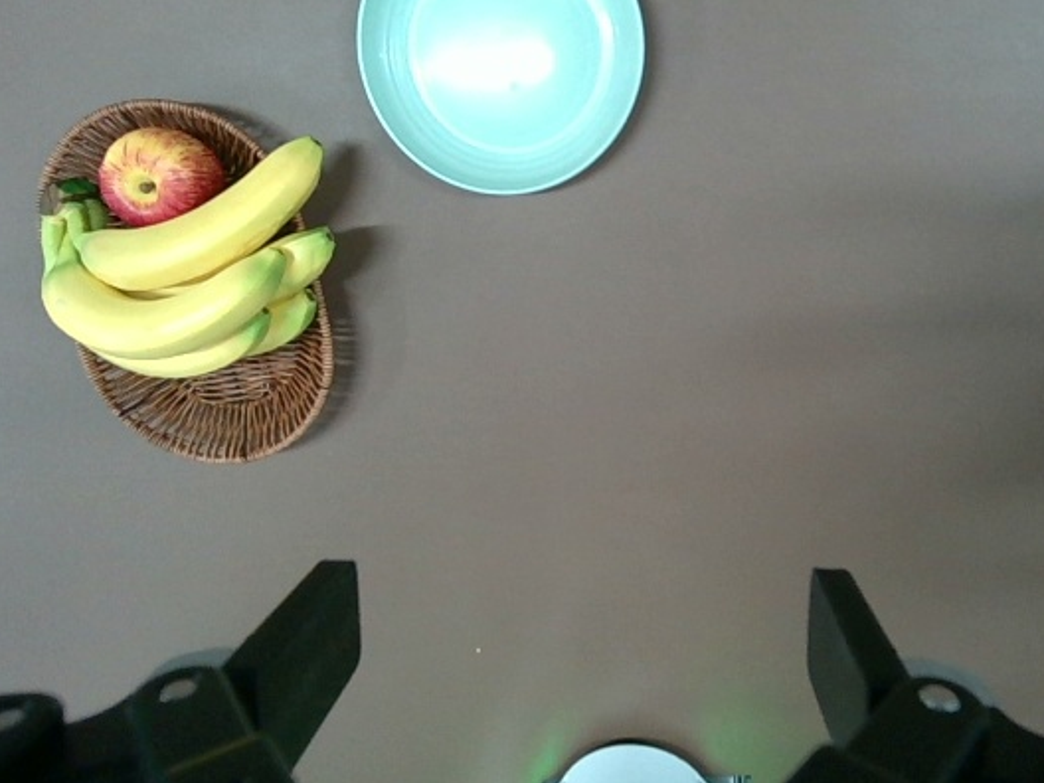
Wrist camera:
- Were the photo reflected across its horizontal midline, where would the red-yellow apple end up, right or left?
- left
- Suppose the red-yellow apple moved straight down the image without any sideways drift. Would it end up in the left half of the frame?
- yes
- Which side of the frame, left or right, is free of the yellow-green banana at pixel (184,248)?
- right
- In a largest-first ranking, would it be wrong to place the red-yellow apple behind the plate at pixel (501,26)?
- no
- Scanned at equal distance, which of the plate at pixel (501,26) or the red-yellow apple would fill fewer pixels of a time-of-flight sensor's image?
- the red-yellow apple
